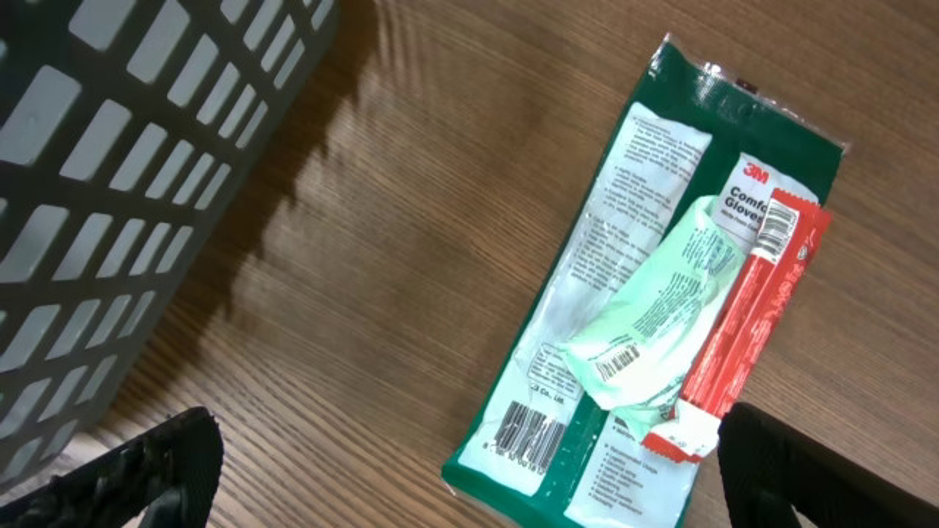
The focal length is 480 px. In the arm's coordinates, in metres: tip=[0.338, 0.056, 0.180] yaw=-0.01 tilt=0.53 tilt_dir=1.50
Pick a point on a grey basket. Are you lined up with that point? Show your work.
Grey basket: pixel (151, 85)
Going straight down, the gripper lands at: (458, 345)
Gap right in the image ≈ -0.111 m
Gap up in the image ≈ 0.103 m
Image right, in the arm's axes = (cos(yaw), sin(yaw)) = (cos(-0.01), sin(-0.01)) = (1.000, -0.010)
Image up, in the arm's axes = (-sin(yaw), cos(yaw)) = (0.010, 1.000)
Move = gap right × image right + gap up × image up = -0.111 × (1.000, -0.010) + 0.103 × (0.010, 1.000) = (-0.110, 0.104) m
Goal = tip + move = (0.338, 0.056) + (-0.110, 0.104) = (0.228, 0.160) m
Distance to move = √((-0.110)² + 0.104²) = 0.151 m
Lined up (within 0.02 m)? 0.151 ≥ 0.02, so no
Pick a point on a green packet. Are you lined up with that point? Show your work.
Green packet: pixel (552, 462)
Going straight down, the gripper lands at: (458, 345)
Gap right in the image ≈ 0.054 m
Gap up in the image ≈ -0.064 m
Image right, in the arm's axes = (cos(yaw), sin(yaw)) = (cos(-0.01), sin(-0.01)) = (1.000, -0.010)
Image up, in the arm's axes = (-sin(yaw), cos(yaw)) = (0.010, 1.000)
Move = gap right × image right + gap up × image up = 0.054 × (1.000, -0.010) + (-0.064) × (0.010, 1.000) = (0.053, -0.065) m
Goal = tip + move = (0.338, 0.056) + (0.053, -0.065) = (0.391, -0.009) m
Distance to move = √(0.053² + (-0.065)²) = 0.084 m
Lined up (within 0.02 m)? 0.084 ≥ 0.02, so no
